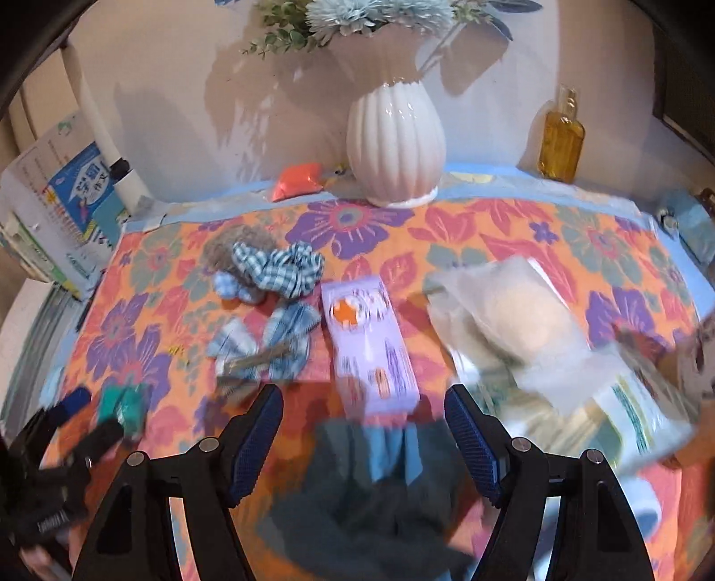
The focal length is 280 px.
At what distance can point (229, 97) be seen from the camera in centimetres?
24.2

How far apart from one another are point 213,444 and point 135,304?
0.273 meters

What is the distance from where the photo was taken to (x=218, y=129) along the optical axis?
0.921 ft

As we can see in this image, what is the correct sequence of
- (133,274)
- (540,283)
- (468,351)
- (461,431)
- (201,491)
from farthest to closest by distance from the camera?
(133,274), (468,351), (540,283), (461,431), (201,491)

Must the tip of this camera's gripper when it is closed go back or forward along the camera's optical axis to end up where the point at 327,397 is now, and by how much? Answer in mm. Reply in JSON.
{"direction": "forward", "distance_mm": 25}

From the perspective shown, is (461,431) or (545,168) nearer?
(461,431)

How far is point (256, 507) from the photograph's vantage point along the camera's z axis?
4.74 inches

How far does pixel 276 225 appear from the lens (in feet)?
0.847

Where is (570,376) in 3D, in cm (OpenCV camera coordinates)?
(10.7, 3.0, 10.8)

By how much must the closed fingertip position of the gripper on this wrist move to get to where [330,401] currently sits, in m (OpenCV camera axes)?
(-0.018, 0.012, 0.023)

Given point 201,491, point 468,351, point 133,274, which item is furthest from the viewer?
point 133,274

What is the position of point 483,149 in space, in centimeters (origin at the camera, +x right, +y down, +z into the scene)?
(15.9, -21.6, 28.3)

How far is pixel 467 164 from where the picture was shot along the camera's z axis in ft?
0.977

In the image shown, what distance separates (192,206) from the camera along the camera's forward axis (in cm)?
32.2

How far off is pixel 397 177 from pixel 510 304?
0.150 m

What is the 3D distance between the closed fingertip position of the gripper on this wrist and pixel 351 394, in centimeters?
0.9

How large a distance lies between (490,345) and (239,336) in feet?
0.528

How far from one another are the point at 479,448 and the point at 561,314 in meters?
0.082

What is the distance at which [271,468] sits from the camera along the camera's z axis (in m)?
0.133

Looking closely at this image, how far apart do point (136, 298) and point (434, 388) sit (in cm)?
32.0

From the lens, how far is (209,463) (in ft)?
0.204

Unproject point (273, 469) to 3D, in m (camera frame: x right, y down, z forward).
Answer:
(-0.049, 0.086, 0.133)

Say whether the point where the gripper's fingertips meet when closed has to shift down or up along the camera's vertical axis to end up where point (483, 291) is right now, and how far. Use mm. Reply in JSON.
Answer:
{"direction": "up", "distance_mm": 49}

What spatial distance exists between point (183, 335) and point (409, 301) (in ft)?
0.602

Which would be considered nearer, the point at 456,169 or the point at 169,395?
the point at 169,395

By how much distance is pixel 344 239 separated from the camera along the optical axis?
22.9 centimetres

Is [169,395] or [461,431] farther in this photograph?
[169,395]
